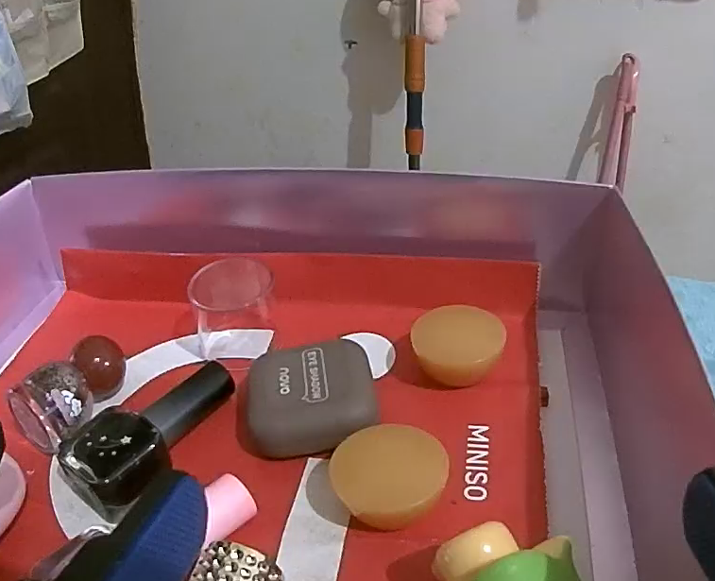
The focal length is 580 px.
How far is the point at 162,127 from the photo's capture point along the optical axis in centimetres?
131.6

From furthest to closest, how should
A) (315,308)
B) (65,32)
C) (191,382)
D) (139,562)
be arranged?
(65,32), (315,308), (191,382), (139,562)

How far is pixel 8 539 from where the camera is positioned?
0.170m

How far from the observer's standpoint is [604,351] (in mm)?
222

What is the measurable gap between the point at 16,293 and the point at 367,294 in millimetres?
195

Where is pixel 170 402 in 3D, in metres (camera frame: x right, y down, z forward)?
(-0.072, 0.042, 0.211)

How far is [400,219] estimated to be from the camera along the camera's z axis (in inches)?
10.31

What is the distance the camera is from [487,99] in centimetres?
106.1

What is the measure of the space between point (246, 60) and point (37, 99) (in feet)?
1.485

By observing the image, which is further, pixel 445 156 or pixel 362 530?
pixel 445 156

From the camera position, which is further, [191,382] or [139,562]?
[191,382]

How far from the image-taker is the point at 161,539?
0.092m

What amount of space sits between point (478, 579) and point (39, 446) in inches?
7.29

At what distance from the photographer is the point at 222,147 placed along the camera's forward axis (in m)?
1.296

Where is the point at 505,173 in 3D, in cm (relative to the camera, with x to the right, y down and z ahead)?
(29.6, -23.9, 112.9)

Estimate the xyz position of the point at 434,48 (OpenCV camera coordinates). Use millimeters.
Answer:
(138, -466, 1040)

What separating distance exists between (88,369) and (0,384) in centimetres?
7.0

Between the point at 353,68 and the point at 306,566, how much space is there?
108.6 cm

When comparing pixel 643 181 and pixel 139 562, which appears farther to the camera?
pixel 643 181

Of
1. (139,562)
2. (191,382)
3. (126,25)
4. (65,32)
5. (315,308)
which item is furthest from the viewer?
(126,25)

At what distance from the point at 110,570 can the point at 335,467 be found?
4.28 inches

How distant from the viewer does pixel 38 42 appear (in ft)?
2.947

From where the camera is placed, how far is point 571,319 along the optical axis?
0.257 metres
